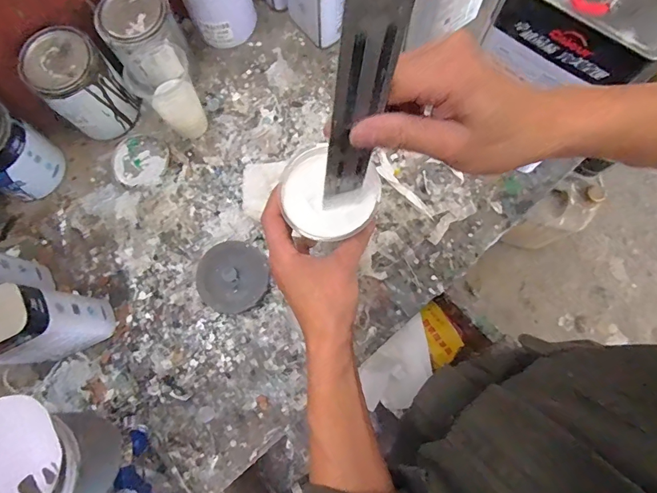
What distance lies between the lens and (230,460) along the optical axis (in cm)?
55.2

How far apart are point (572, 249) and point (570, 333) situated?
286mm

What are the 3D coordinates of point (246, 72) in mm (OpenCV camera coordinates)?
(-139, -295, 699)

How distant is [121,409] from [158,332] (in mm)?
111

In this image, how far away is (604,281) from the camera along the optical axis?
1438mm

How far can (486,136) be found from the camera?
0.238 meters

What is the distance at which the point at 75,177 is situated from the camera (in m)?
0.644

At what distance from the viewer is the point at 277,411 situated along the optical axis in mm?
563

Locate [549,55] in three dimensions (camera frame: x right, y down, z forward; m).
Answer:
(0.243, -0.210, 0.464)

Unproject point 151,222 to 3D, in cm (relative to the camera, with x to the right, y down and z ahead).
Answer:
(-27.3, -3.7, 62.7)

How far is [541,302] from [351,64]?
4.694ft

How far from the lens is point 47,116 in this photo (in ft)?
2.109

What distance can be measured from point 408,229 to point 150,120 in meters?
0.462

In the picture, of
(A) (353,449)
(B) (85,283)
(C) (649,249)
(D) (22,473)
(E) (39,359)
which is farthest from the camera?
(C) (649,249)

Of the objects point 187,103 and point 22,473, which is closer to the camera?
point 22,473

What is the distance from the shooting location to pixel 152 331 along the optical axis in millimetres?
589

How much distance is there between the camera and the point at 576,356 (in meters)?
0.329

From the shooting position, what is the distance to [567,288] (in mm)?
1432

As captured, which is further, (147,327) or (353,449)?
(147,327)

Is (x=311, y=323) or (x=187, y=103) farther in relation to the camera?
(x=187, y=103)

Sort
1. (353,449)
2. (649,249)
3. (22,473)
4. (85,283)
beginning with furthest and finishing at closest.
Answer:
1. (649,249)
2. (85,283)
3. (22,473)
4. (353,449)

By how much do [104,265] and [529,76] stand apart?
2.081 ft

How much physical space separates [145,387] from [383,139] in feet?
1.640
